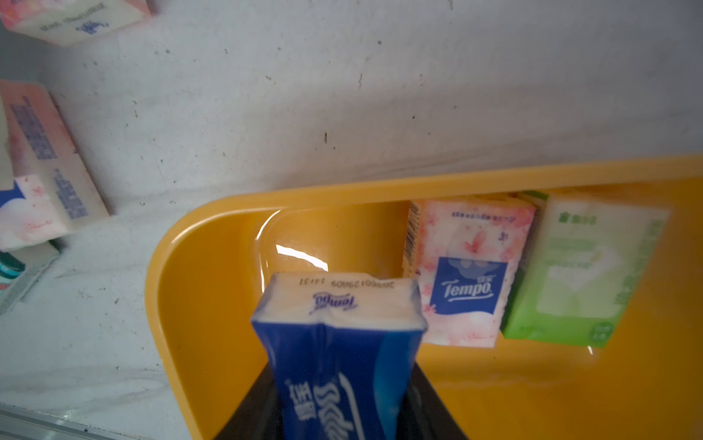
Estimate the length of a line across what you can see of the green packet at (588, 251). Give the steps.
Physical span: about 7.2 cm
Opposite edges: (572, 345), (599, 195)
Apparent span = sqrt((599 - 572)^2 + (345 - 195)^2) = 152 px
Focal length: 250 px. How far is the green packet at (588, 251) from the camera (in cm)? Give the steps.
Depth = focal length * physical span / apparent span = 250 * 7.2 / 152 = 11.8 cm
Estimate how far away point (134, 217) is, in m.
0.15
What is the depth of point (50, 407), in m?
0.22
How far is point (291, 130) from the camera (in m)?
0.13
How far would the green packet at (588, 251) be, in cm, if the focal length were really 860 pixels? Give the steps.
Depth = focal length * physical span / apparent span = 860 * 7.2 / 152 = 40.7 cm
